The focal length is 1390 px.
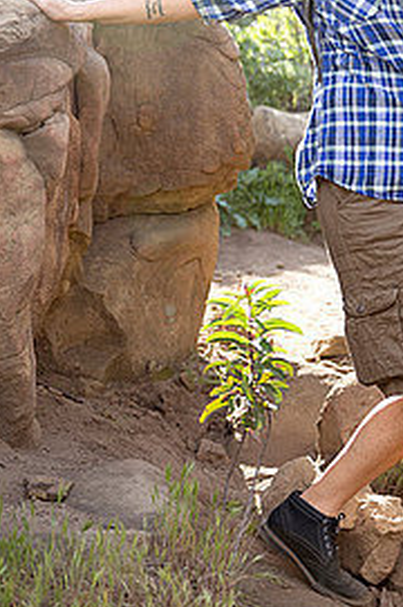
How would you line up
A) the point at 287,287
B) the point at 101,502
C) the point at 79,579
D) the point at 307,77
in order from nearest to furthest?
the point at 79,579 → the point at 101,502 → the point at 287,287 → the point at 307,77

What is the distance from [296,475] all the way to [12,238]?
3.73 feet

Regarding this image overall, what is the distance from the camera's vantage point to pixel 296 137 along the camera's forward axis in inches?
330

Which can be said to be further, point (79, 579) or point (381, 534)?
point (381, 534)

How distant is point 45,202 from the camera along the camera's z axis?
4192 mm

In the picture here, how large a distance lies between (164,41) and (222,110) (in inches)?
13.1

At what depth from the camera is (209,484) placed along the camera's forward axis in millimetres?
4469

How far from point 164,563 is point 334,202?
1.04 m

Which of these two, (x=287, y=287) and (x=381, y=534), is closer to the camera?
(x=381, y=534)

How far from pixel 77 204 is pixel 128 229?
49 cm

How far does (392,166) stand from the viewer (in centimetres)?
358

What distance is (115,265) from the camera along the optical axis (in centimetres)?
515

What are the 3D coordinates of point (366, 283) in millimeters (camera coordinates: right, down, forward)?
(432, -52, 3670)

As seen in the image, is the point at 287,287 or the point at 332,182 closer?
the point at 332,182

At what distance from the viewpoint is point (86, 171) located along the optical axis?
4743 mm

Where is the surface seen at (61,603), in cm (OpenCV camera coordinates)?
(-33, 71, 324)

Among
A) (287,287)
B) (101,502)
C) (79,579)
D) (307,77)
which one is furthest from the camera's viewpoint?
(307,77)

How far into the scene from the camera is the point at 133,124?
5.10 meters

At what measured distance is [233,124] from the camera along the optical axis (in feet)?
17.1

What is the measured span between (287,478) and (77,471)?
65cm

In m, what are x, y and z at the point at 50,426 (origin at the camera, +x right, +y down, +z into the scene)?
(-0.51, 0.41, 4.65)

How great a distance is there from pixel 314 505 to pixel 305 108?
18.0 feet

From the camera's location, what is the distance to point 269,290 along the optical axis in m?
4.35
